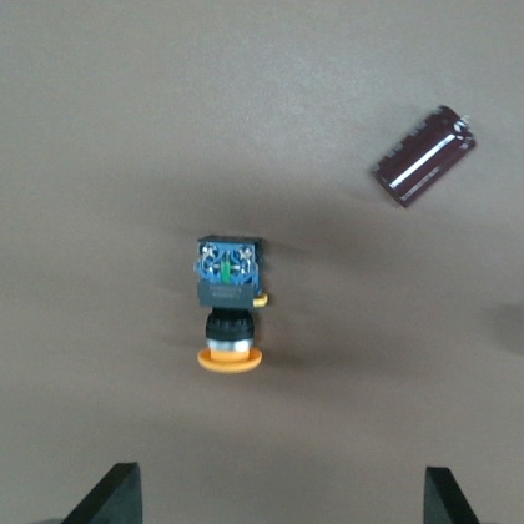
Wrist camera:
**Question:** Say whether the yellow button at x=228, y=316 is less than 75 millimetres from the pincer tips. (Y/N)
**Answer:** N.

